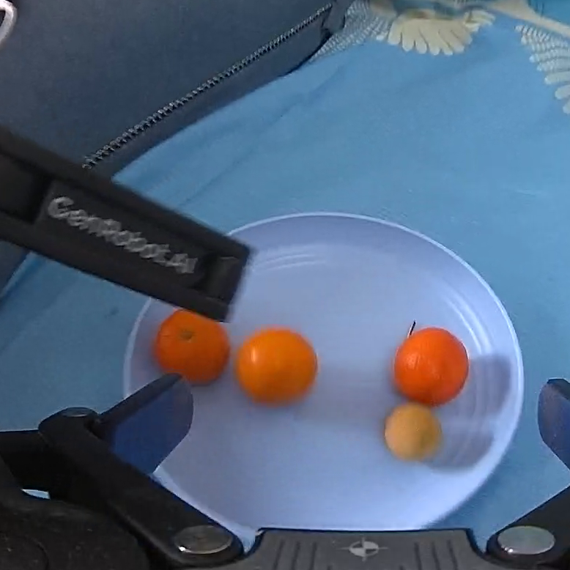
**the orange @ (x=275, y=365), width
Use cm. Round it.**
It's about 4cm across.

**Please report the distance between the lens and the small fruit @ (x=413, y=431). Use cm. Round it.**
About 23cm.

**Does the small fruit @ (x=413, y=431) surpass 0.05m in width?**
No.

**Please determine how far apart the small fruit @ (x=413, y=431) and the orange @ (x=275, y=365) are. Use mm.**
approx 70mm

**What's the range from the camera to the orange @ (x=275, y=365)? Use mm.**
Roughly 247mm.

